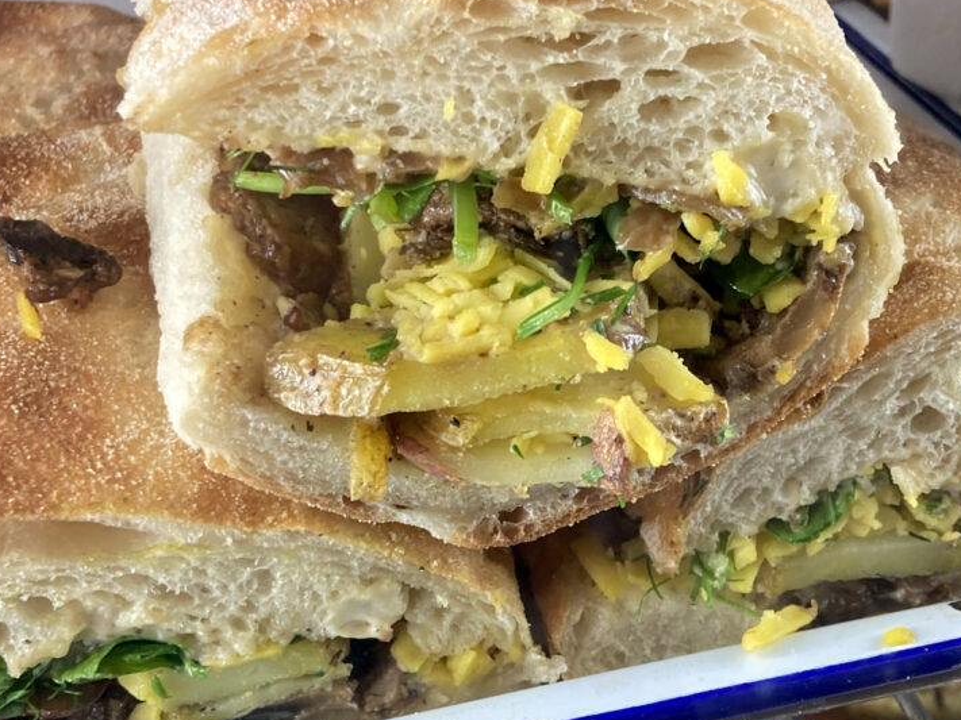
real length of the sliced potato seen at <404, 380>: 0.045 metres.
